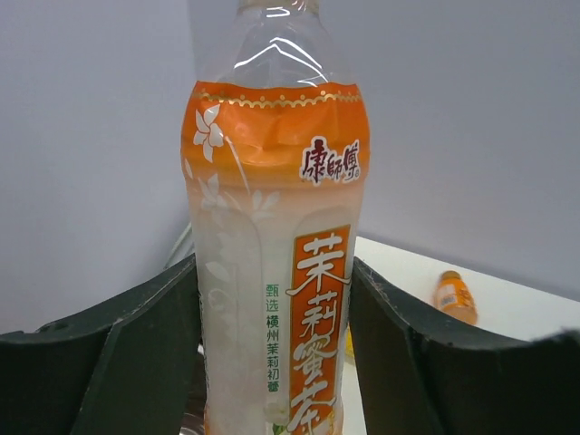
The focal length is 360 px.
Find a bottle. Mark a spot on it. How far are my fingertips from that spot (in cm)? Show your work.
Where the fingertips would meet: pixel (276, 262), depth ≈ 14.9 cm
Bottle: pixel (454, 299), depth ≈ 60.6 cm
Ahead = object depth - fingertip depth = 60.6 - 14.9 = 45.7 cm
Right of the fingertips ≈ 28.9 cm
Down from the fingertips ≈ 11.6 cm
Distance = sqrt(ahead^2 + right^2 + down^2) = sqrt(45.7^2 + 28.9^2 + 11.6^2) = 55.3 cm
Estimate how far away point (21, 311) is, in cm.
39.3
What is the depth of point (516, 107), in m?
0.503
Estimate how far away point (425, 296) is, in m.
0.685
